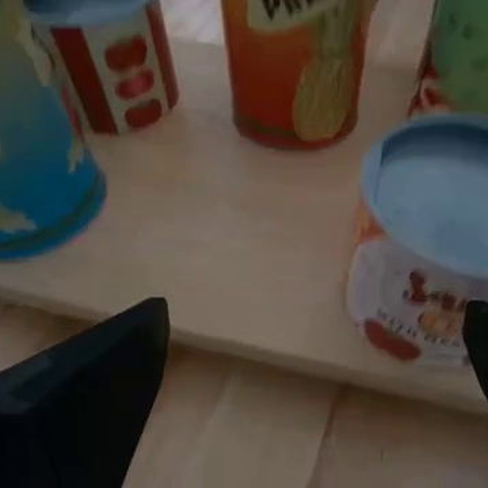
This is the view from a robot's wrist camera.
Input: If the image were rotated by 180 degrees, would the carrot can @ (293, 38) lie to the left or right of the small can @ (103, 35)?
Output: left
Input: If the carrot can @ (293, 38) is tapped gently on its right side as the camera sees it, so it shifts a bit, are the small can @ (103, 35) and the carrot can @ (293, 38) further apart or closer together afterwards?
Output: closer together
